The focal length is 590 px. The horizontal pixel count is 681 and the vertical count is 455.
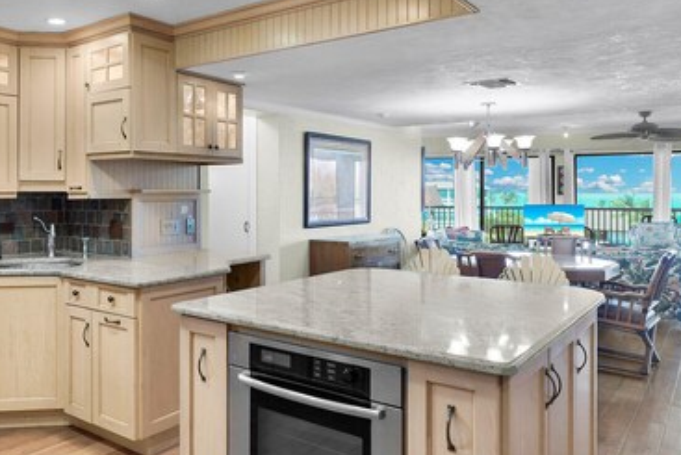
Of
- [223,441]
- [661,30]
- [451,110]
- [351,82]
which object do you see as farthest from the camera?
[451,110]

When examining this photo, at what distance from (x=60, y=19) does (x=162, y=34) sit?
1.97 ft

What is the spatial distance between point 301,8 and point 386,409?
2.11 m

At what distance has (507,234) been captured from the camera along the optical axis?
9.75 metres

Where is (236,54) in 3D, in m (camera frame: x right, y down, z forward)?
(-0.61, -1.00, 3.32)

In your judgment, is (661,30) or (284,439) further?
(661,30)

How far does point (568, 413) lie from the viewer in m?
2.29

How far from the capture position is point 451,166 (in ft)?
35.7

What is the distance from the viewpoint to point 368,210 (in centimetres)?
796

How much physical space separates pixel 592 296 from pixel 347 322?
1215 millimetres

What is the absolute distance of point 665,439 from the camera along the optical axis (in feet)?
11.6

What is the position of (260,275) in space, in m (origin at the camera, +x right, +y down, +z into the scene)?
(-0.62, 0.36, 4.45)

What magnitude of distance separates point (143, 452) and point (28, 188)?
1799 millimetres

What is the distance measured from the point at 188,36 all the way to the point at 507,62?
203cm

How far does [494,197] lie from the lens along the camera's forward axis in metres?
11.1

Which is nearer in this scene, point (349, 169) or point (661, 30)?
point (661, 30)

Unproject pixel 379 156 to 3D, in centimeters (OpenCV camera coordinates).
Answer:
(50, -98, 819)

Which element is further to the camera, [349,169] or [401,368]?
[349,169]

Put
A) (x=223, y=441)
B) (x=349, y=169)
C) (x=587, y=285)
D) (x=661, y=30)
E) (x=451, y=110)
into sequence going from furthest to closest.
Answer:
(x=349, y=169) → (x=451, y=110) → (x=587, y=285) → (x=661, y=30) → (x=223, y=441)

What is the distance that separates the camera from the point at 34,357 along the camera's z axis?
321 centimetres

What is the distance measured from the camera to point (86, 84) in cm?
351

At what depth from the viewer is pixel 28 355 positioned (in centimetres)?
320

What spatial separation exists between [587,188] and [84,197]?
896 centimetres
